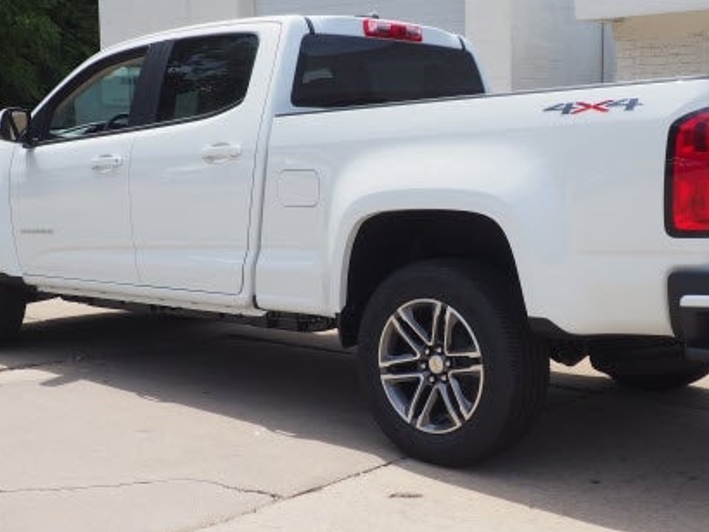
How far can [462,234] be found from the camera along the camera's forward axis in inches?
194

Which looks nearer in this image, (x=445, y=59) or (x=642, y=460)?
(x=642, y=460)

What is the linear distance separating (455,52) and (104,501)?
10.8 ft

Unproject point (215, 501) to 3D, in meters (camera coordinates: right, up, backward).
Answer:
(-0.54, -0.92, -4.44)

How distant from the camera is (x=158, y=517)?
4291mm

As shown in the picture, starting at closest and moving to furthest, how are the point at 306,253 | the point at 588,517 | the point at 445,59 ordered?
the point at 588,517
the point at 306,253
the point at 445,59

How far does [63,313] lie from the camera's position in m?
8.83

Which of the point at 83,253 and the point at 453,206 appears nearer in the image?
the point at 453,206

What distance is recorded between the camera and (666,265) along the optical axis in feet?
13.2

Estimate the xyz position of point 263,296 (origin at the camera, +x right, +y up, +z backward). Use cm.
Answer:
(-44, -14, -542)

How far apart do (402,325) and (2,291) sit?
3.30 metres

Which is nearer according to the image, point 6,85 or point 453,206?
point 453,206

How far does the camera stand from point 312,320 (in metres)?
5.42

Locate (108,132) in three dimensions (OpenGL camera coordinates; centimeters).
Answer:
(-138, 75, -632)

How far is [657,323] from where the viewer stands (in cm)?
410

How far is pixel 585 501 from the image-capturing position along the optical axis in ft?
14.6

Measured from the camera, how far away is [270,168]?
534 cm

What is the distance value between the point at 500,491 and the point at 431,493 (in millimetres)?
286

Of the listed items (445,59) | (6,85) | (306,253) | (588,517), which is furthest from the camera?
(6,85)

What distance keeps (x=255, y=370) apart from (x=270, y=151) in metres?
1.88

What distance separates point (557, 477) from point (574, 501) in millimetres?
296

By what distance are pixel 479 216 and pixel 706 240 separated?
996 mm

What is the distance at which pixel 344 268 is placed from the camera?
5049 mm
